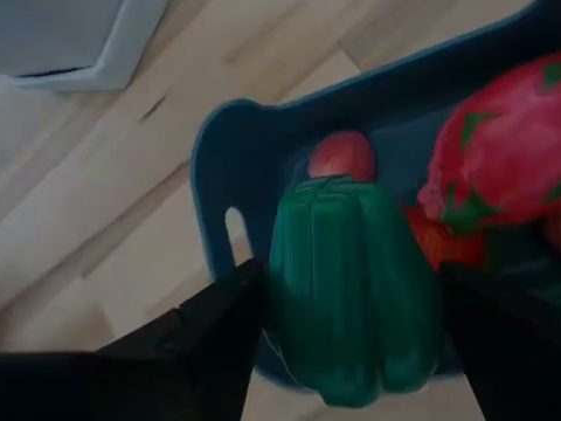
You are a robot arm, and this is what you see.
Relative to the pink-red dragon fruit at (x=526, y=135), is the camera's pointing error a rightward one?
no

If the column index for the pink-red dragon fruit at (x=526, y=135) were accidentally copied from the green toy pepper at (x=348, y=252), would it be too small or too large, with columns numbered left to right?
too small

